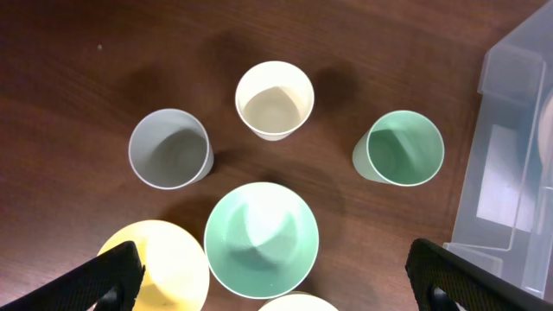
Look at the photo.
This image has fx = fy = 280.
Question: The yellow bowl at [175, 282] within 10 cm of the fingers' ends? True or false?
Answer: False

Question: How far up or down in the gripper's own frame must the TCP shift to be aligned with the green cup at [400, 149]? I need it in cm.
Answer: Go 7.2 cm down.

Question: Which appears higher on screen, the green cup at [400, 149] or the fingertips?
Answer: In the image, the green cup at [400, 149] appears higher than the fingertips.

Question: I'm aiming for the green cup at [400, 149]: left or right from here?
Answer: Right.

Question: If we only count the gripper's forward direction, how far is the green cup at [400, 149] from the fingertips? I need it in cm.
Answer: Around 24.2 cm to go.

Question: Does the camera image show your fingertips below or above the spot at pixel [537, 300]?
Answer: The fingertips appear above the spot at pixel [537, 300] in the camera image.

